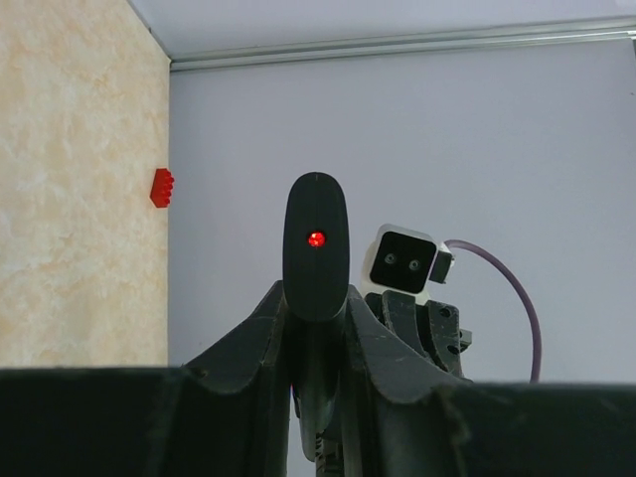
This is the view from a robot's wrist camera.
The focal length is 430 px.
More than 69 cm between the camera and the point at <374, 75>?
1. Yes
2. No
1
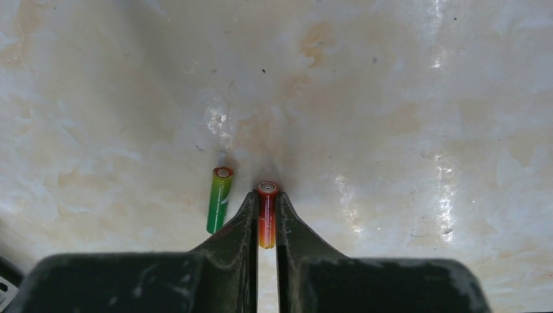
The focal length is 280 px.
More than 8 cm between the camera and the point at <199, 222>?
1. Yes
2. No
1
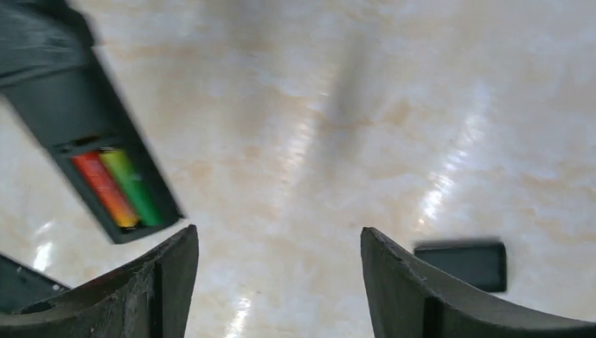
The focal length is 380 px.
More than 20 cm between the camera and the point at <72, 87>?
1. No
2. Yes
1
